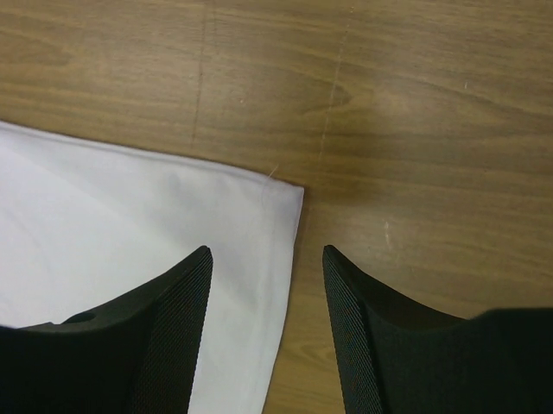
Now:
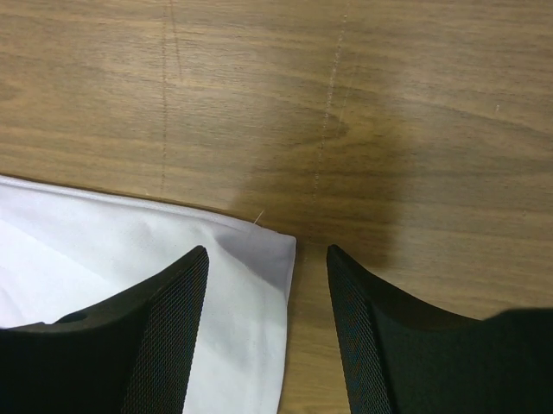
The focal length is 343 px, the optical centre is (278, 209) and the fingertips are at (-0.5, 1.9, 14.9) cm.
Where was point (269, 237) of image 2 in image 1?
[281, 188]
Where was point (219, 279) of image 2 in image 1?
[236, 225]
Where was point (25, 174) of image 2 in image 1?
[69, 131]
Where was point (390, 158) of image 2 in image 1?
[383, 122]
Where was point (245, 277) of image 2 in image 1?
[258, 223]
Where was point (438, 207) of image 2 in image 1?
[418, 164]
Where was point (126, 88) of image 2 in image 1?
[168, 59]
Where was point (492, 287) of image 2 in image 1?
[460, 232]
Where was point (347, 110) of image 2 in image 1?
[351, 83]
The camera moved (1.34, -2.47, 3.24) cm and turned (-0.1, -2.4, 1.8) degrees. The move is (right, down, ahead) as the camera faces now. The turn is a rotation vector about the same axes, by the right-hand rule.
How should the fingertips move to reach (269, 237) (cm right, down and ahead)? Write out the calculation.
Match in image 1: (281, 188)
Lens distortion: small
Without the rotation = (281, 188) rotated by (0.1, 2.4, -1.8) degrees = (295, 187)
Disparity in y = 187 - 237 = -50 px
Pixels from centre = 187 - 209 = -22 px
Depth = (focal length × move down - pixels from centre × move ahead) / disparity = (343 × (-2.47) - (-22) × 3.24) / (-50) = (-847.21 - (-71.28)) / (-50) = -775.93 / (-50) = 15.5 cm
Right of the camera = (x - centre x) × depth / focal length = (269 - 278) × 15.5 / 343 = -0.4 cm
Down from the camera = (y - centre y) × depth / focal length = (237 - 209) × 15.5 / 343 = 1.3 cm
From the fingertips = (right, down, depth) - fingertips = (-0.4, 1.3, 15.5) - (-0.5, 1.9, 14.9) = (0.1, -0.6, 0.6) cm
Between the fingers? maybe
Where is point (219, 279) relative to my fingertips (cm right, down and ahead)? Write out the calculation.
Match in image 1: (236, 225)
Lens distortion: small
Without the rotation = (236, 225) rotated by (0.1, 2.4, -1.8) degrees = (251, 225)
Disparity in y = 225 - 279 = -54 px
Pixels from centre = 225 - 209 = 16 px
Depth = (focal length × move down - pixels from centre × move ahead) / disparity = (343 × (-2.47) - 16 × 3.24) / (-54) = (-847.21 - 51.84) / (-54) = -899.05 / (-54) = 16.6 cm
Right of the camera = (x - centre x) × depth / focal length = (219 - 278) × 16.6 / 343 = -2.9 cm
Down from the camera = (y - centre y) × depth / focal length = (279 - 209) × 16.6 / 343 = 3.4 cm
From the fingertips = (right, down, depth) - fingertips = (-2.9, 3.4, 16.6) - (-0.5, 1.9, 14.9) = (-2.4, 1.5, 1.7) cm
Between the fingers? no
